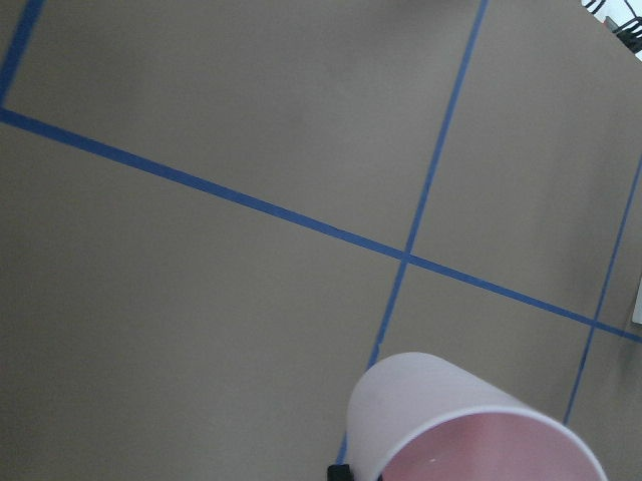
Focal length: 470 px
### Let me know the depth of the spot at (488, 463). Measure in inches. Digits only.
8.1

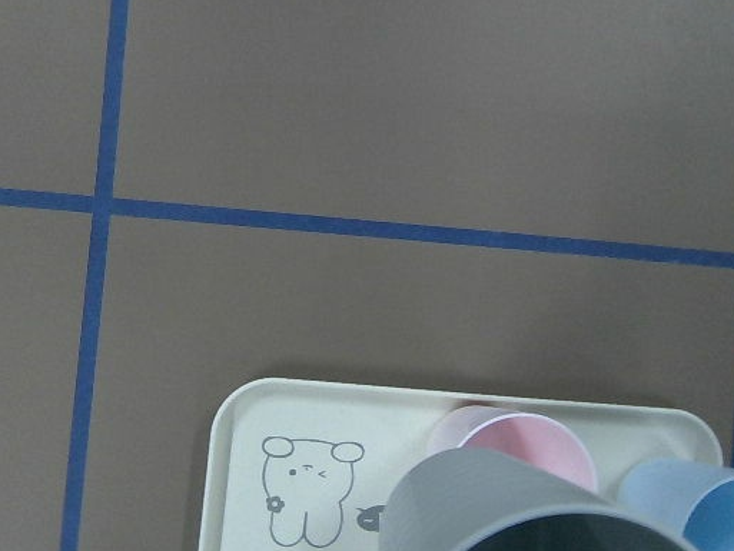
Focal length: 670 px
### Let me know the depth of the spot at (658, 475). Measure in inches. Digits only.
15.2

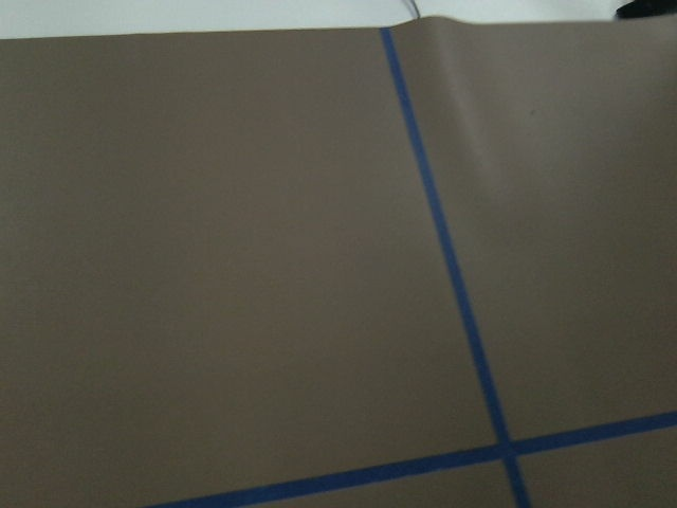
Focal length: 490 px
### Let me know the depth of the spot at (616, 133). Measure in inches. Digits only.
18.8

